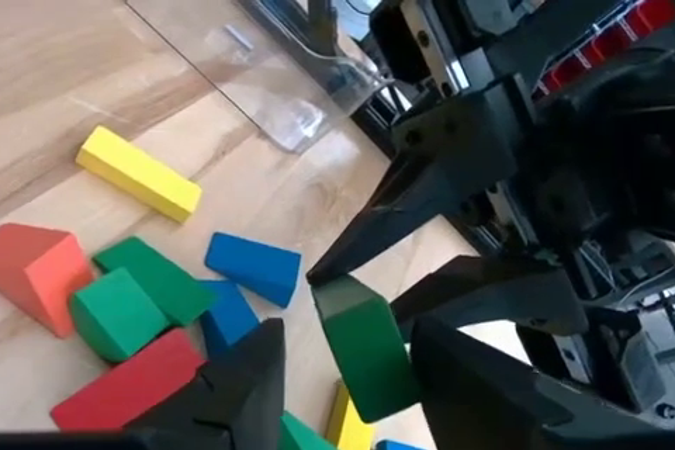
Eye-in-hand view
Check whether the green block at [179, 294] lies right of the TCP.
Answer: no
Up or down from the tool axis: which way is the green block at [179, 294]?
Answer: In the gripper's own frame, pointing straight at the green block at [179, 294] requires the gripper to move down.
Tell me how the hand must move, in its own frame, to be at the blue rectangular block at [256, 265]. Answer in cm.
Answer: It's 4.4 cm left, 5.6 cm down and 18.4 cm forward in the gripper's frame.
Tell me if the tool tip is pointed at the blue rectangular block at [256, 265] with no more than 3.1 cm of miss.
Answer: no
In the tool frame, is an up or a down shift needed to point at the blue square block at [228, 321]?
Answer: To aim directly at the blue square block at [228, 321], the end effector must shift, in its own frame, down.
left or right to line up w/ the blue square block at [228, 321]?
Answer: Left!
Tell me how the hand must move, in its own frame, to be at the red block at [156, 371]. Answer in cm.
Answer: The fingertips will meet the red block at [156, 371] after a gripper-frame move of 8.2 cm left, 7.2 cm down and 8.6 cm forward.
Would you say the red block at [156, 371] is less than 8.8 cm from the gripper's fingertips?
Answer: no
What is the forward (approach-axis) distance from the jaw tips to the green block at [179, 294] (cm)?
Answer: Something like 12.5 cm.
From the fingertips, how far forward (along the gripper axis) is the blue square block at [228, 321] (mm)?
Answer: Estimated 133 mm.
